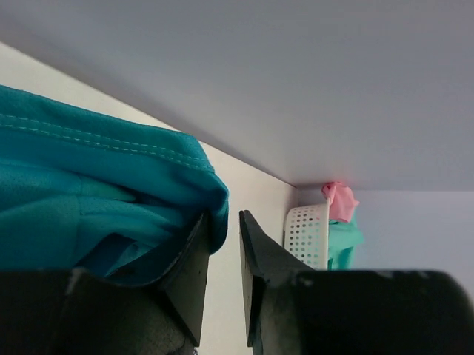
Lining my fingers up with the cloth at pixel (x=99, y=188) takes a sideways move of 2.2 inches to the left.
